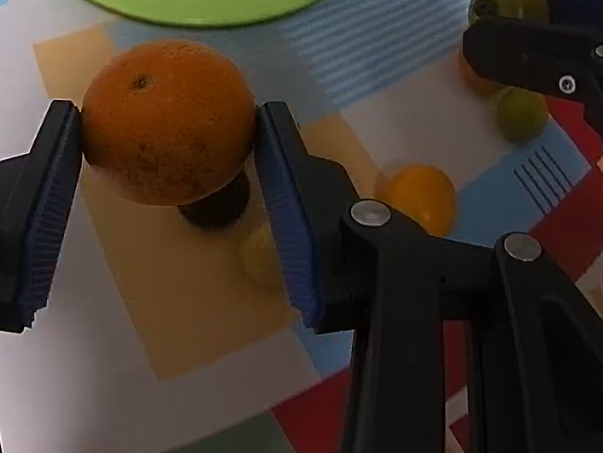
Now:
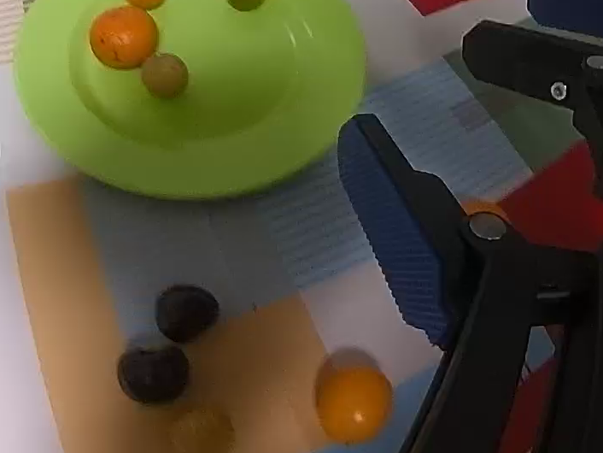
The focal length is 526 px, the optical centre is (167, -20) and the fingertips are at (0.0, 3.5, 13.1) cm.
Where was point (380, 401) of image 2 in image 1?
[444, 203]
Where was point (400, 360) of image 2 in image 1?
[456, 165]
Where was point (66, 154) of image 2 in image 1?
out of view
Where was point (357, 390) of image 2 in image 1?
[420, 195]
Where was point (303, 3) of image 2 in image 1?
out of view
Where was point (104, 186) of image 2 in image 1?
[133, 20]
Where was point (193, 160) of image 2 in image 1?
out of view
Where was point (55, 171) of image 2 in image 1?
[83, 20]
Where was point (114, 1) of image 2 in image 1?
out of view
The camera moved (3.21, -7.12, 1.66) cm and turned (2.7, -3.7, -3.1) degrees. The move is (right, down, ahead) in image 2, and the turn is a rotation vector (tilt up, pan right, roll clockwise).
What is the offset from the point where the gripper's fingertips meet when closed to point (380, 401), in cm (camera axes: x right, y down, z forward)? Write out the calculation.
Match in image 1: (444, 203)
Lens distortion: too large to triangulate
Estimated depth ≈ 14.9 cm
Right of the camera ≈ 8.7 cm
Down from the camera ≈ 17.1 cm
Offset = (right, down, depth) − fingertips = (8.7, 17.1, 14.9) − (0.0, 3.5, 13.1) = (8.7, 13.6, 1.8) cm
Between the fingers? no
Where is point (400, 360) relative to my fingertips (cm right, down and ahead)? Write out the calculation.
Match in image 1: (456, 165)
Lens distortion: too large to triangulate
Estimated depth ≈ 18.2 cm
Right of the camera ≈ 11.0 cm
Down from the camera ≈ 17.9 cm
Offset = (right, down, depth) − fingertips = (11.0, 17.9, 18.2) − (0.0, 3.5, 13.1) = (11.0, 14.4, 5.1) cm
Between the fingers? no
